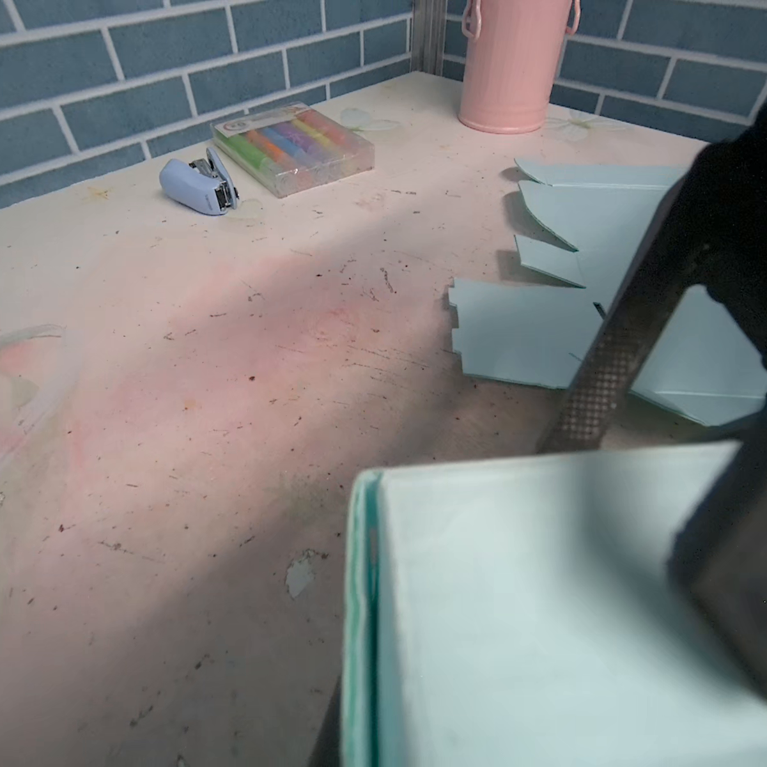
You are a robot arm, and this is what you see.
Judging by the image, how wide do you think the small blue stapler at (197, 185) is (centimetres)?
Approx. 5.1 centimetres
